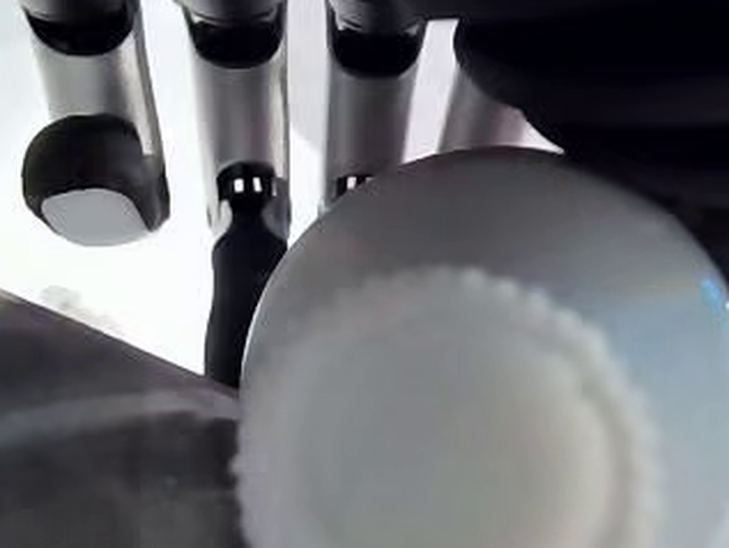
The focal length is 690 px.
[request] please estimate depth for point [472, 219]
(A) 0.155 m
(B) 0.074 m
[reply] (B) 0.074 m
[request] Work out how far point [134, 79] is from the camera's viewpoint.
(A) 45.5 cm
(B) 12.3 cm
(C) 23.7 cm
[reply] (B) 12.3 cm
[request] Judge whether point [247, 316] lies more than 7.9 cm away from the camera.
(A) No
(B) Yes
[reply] (B) Yes
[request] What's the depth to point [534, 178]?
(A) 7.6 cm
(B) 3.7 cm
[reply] (A) 7.6 cm
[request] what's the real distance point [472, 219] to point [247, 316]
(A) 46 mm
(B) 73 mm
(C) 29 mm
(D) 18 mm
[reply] (B) 73 mm
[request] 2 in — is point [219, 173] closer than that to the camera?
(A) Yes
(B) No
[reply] (B) No
